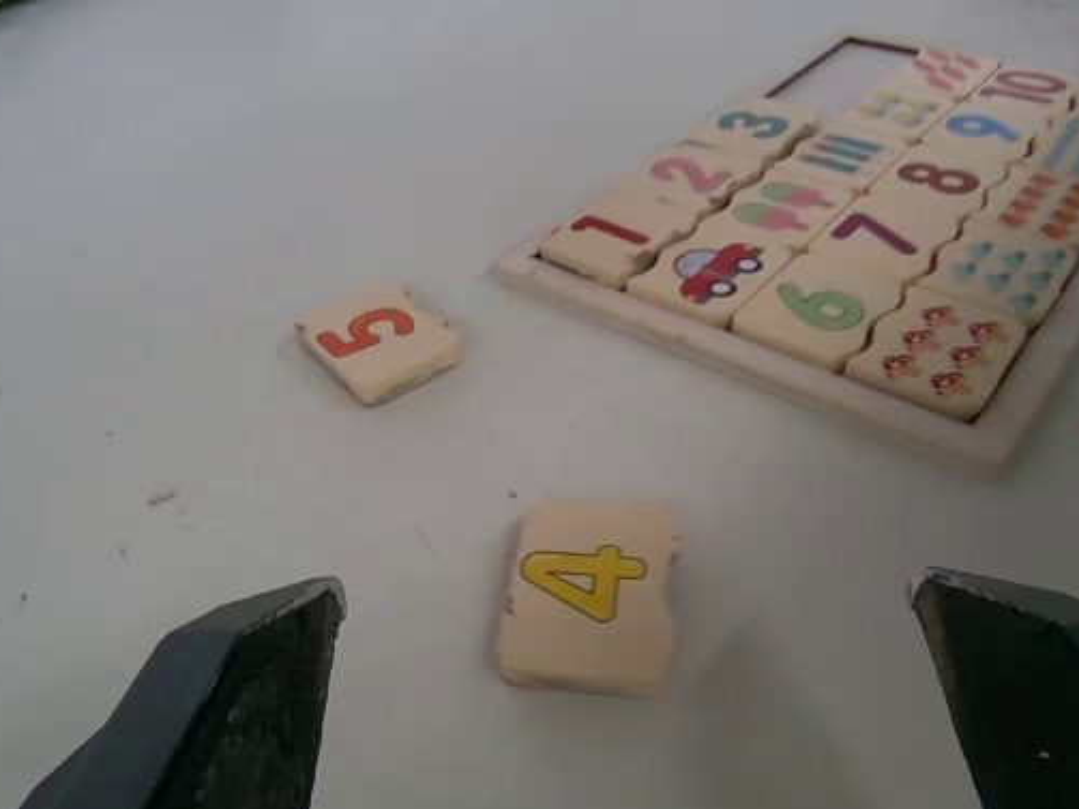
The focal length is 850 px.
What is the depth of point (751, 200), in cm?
22.2
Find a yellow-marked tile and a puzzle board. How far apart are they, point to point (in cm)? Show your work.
Yellow-marked tile: pixel (376, 342), depth ≈ 19.0 cm
Puzzle board: pixel (987, 192), depth ≈ 22.0 cm
Offset across the image ≈ 16.2 cm
Depth offset = 22.0 - 19.0 = 3.0 cm
Total distance = √(offset across the image² + depth offset²) = √(16.2² + 3.0²) = 16.5 cm
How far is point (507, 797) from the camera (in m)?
0.121
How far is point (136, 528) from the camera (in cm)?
16.0
